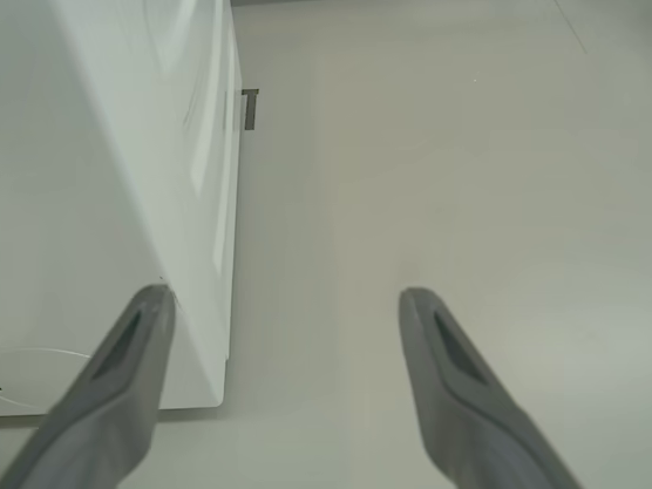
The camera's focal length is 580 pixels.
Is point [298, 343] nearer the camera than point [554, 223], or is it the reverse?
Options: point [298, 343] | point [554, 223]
point [298, 343]
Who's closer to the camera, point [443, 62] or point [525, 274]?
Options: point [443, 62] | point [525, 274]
point [525, 274]
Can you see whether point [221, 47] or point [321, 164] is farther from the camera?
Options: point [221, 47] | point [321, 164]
point [321, 164]
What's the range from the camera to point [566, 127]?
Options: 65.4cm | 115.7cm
65.4cm
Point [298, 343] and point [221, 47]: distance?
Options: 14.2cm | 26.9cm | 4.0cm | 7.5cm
26.9cm
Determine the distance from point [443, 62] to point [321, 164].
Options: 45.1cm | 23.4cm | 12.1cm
23.4cm
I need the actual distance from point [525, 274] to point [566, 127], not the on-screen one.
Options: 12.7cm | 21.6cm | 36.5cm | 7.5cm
21.6cm
